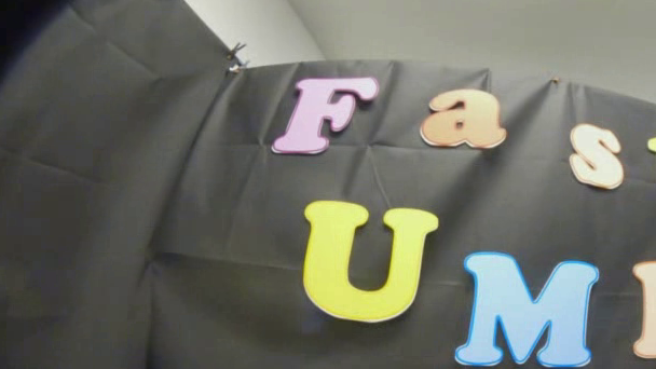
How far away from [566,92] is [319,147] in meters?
0.824

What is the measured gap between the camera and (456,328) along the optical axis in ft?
2.368

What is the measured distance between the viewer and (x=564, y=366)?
1.882ft

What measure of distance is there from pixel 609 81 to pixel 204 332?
277.2 cm

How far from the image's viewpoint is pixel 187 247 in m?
1.019

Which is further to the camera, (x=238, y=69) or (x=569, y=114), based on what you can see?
(x=238, y=69)

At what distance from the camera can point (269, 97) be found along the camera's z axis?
123.0cm

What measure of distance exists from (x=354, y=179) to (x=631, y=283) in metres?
0.851

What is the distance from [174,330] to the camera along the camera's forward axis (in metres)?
0.927

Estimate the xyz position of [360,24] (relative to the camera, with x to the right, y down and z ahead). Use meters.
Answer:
(0.115, -1.425, 2.446)

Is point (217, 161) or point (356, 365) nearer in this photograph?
point (356, 365)

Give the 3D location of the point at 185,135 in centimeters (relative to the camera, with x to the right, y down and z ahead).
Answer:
(-52.4, -22.2, 115.8)

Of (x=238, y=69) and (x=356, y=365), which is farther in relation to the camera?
(x=238, y=69)

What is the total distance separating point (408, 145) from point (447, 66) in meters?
0.398

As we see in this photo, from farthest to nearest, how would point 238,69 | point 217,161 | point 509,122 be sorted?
point 238,69
point 217,161
point 509,122

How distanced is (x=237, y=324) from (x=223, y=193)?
1.450ft

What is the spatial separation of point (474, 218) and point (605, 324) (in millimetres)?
484

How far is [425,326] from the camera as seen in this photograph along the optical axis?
750 mm

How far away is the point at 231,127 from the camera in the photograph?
1.195 meters

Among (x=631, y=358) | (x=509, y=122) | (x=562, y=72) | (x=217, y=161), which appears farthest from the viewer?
(x=562, y=72)

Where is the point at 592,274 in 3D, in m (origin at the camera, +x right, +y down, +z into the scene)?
(0.659, 0.235, 0.648)

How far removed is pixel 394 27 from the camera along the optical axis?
2.359m

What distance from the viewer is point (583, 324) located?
602 mm
